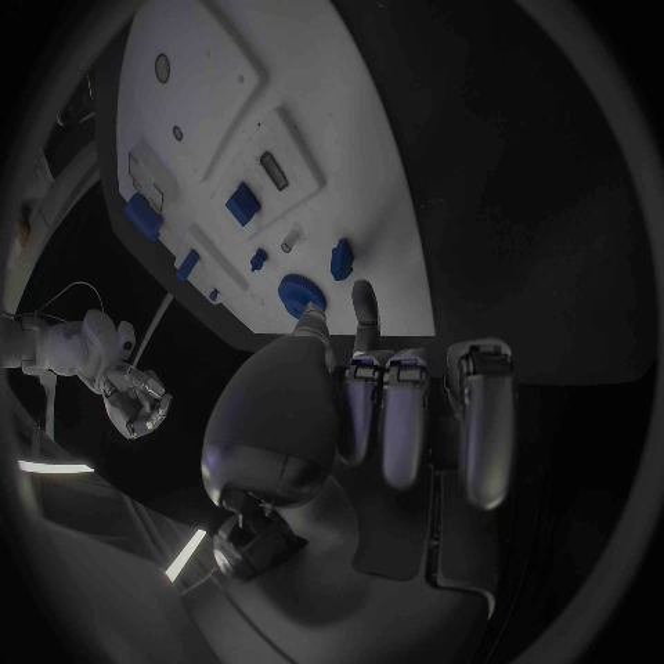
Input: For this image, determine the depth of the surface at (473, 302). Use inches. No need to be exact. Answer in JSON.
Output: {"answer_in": 6}
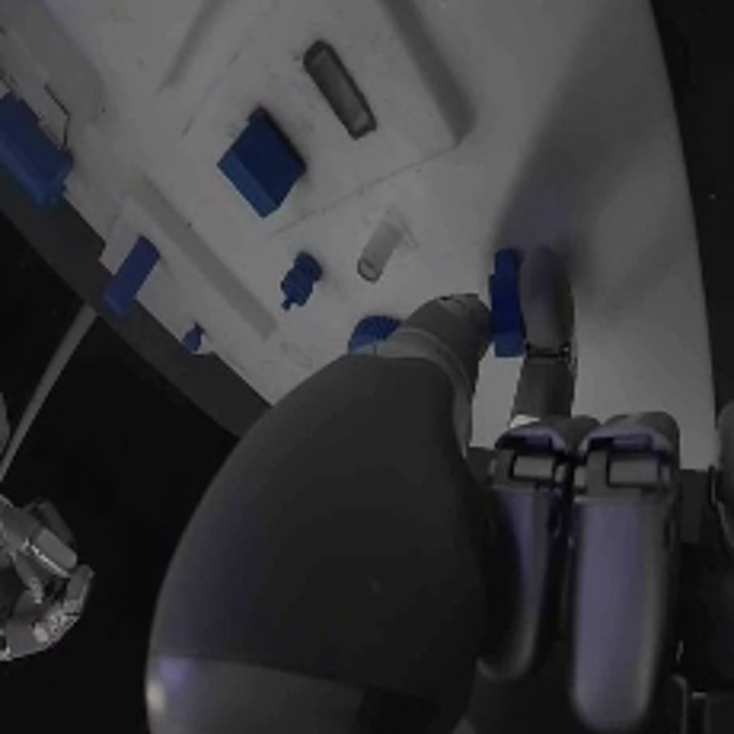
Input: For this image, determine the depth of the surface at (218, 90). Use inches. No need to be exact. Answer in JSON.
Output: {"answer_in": 5}
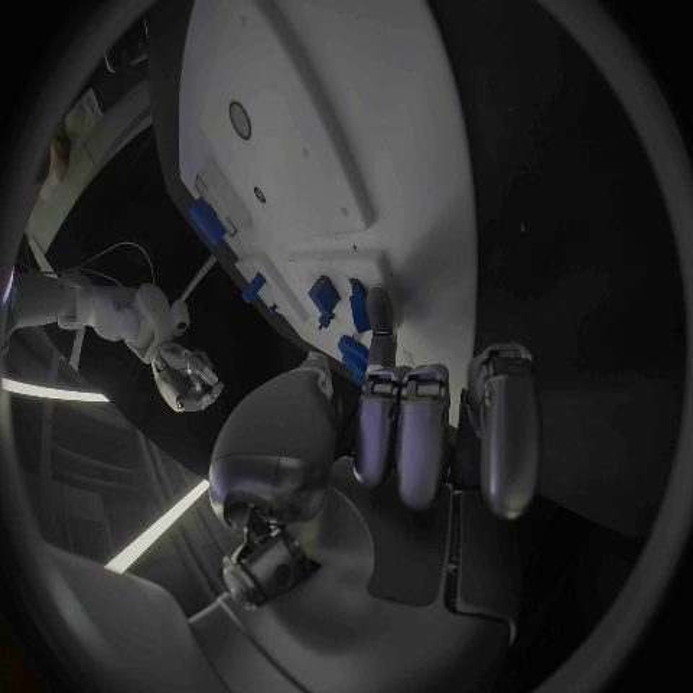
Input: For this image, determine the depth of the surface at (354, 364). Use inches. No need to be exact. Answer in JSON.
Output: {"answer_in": 10}
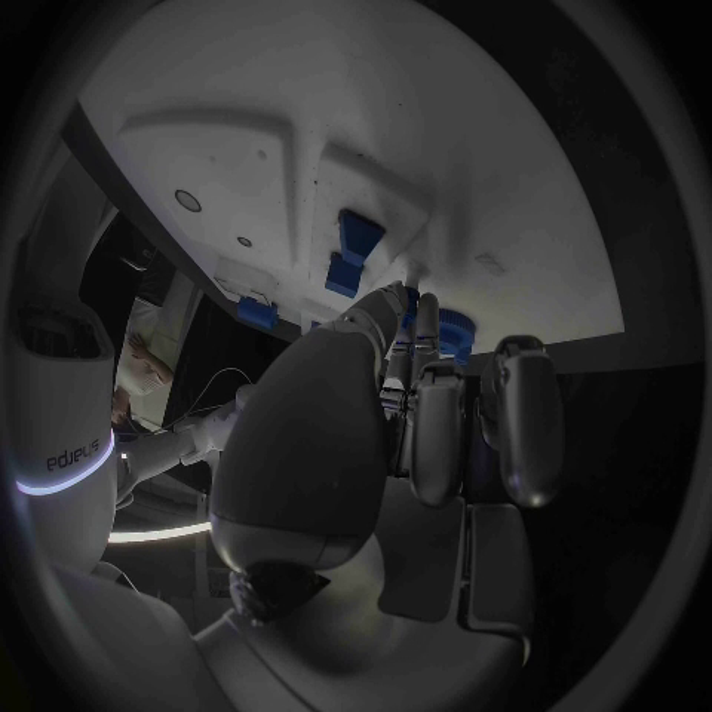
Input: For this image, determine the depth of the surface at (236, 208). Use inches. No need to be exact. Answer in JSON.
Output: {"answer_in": 4}
